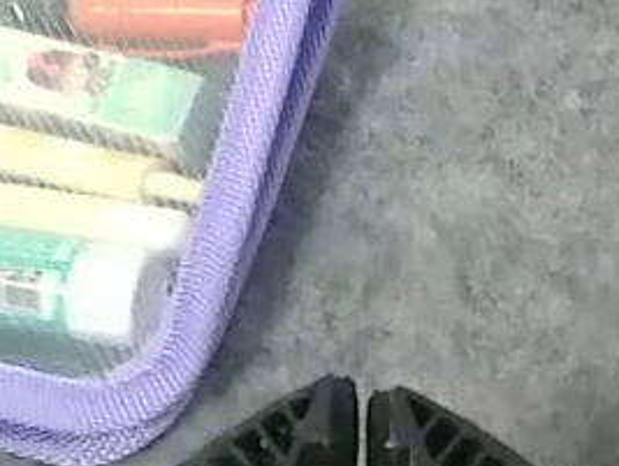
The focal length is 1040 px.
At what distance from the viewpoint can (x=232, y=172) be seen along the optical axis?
0.668 feet

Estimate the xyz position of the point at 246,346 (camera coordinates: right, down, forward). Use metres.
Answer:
(-0.012, 0.023, 0.210)

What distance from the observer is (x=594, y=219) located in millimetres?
210

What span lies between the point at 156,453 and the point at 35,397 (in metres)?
0.025

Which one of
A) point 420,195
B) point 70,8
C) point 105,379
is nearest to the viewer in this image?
point 105,379

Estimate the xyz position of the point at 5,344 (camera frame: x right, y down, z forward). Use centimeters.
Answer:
(-5.6, 2.1, 20.5)

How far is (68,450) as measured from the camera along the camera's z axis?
0.203 meters

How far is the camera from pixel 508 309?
0.204 m

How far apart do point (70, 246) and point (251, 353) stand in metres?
0.040

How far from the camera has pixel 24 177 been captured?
0.735 ft

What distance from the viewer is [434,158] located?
22.2 cm

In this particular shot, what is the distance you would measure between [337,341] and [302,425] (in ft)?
0.295

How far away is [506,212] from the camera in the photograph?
8.42 inches

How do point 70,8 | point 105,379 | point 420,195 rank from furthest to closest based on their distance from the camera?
point 70,8 > point 420,195 > point 105,379

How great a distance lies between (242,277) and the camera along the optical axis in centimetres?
20.8

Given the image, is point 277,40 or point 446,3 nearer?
point 277,40

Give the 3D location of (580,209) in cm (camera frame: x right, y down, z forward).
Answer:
(5.6, -0.5, 21.1)

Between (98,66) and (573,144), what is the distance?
10.4cm

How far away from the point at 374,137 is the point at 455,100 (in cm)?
2.0

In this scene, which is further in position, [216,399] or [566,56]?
[566,56]

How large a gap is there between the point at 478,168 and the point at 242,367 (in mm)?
64

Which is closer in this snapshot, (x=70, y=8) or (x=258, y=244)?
(x=258, y=244)

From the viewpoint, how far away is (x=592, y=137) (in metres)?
0.218
